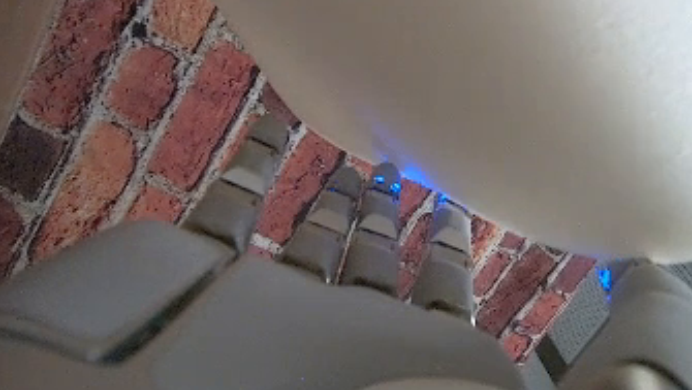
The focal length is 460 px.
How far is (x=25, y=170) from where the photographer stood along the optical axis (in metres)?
0.585

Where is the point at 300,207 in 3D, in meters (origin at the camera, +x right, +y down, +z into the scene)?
(-0.056, 0.015, 0.635)

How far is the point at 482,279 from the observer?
0.732m

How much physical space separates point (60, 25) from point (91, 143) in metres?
0.121

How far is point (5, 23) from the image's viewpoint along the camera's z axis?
445mm

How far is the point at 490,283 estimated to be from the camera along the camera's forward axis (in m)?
0.740

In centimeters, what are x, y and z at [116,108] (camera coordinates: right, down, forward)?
(-25.5, -9.3, 56.7)

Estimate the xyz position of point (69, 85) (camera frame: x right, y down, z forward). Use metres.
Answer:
(-0.298, -0.113, 0.555)

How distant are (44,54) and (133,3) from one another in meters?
0.108

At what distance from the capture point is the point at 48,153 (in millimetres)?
581

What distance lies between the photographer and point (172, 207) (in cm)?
61.6

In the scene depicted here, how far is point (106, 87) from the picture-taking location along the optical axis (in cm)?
55.8

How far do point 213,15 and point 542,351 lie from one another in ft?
5.217

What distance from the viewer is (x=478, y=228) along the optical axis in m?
0.684

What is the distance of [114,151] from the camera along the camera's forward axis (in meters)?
0.586
